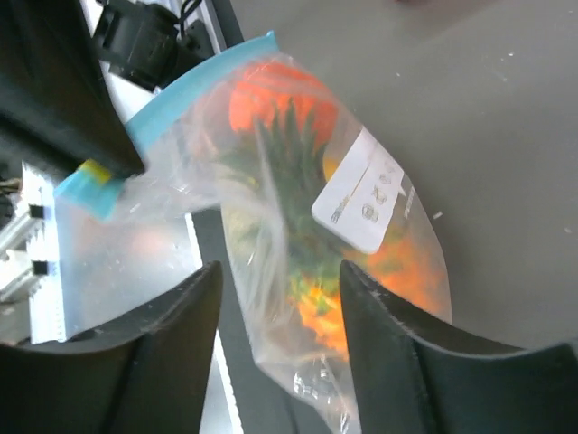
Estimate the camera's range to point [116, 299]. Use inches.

21.1 in

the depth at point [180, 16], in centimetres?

50.6 cm

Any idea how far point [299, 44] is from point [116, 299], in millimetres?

443 mm

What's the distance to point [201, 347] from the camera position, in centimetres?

11.3 cm

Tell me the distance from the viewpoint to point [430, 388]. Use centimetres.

5.9 cm

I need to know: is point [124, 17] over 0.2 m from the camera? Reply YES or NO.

YES

